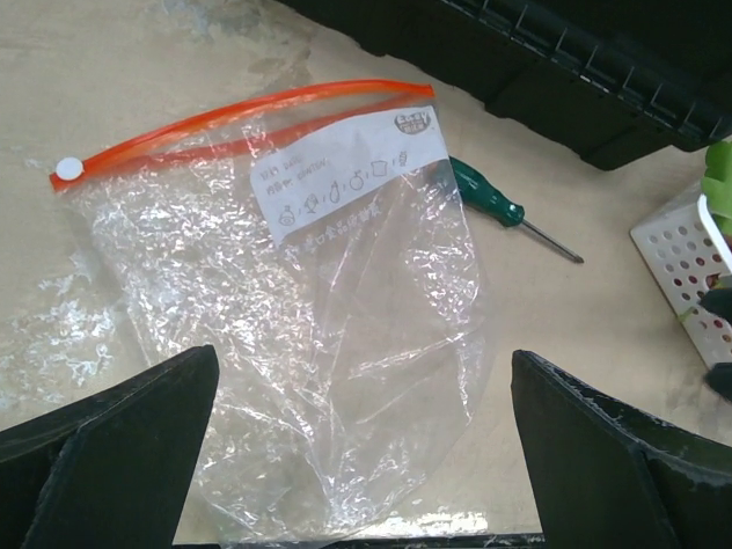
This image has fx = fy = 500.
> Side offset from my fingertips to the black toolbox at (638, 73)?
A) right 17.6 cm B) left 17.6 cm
A
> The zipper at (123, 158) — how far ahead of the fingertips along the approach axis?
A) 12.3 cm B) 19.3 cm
B
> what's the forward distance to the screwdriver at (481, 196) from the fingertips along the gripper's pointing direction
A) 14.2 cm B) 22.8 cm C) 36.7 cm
B
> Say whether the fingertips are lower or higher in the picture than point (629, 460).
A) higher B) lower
A
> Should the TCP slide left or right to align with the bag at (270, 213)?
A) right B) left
B
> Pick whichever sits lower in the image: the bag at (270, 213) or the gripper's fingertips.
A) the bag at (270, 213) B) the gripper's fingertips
B
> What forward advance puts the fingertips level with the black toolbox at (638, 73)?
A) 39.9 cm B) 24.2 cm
B
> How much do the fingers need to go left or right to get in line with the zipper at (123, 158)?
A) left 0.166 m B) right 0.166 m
A
